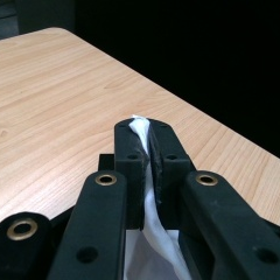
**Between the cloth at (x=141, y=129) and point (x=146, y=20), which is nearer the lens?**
the cloth at (x=141, y=129)

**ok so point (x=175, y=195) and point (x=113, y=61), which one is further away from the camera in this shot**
point (x=113, y=61)

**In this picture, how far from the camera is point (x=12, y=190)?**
22 centimeters

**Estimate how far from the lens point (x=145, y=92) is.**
38 centimeters

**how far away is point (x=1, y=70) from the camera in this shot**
34 centimeters

